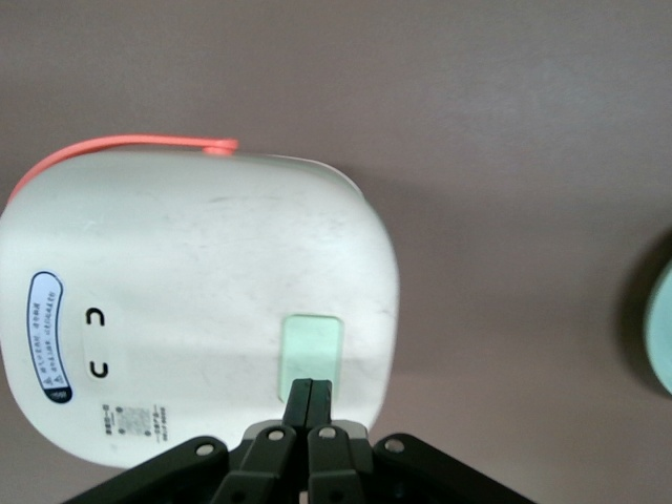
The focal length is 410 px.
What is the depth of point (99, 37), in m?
0.312
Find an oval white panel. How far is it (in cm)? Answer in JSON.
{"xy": [47, 336], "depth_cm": 17.3}
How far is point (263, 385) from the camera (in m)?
0.180
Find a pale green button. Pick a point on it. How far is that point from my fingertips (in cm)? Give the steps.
Where the fingertips would meet: at (315, 391), depth ≈ 15.5 cm
Pale green button: at (312, 352), depth ≈ 17.8 cm
Ahead = object depth - fingertip depth = 17.8 - 15.5 = 2.3 cm
Right of the fingertips ≈ -0.3 cm
Down from the fingertips ≈ -1.0 cm
Total distance = sqrt(ahead^2 + right^2 + down^2) = sqrt(2.3^2 + (-0.3)^2 + (-1.0)^2) = 2.5 cm
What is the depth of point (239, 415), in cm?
18.4
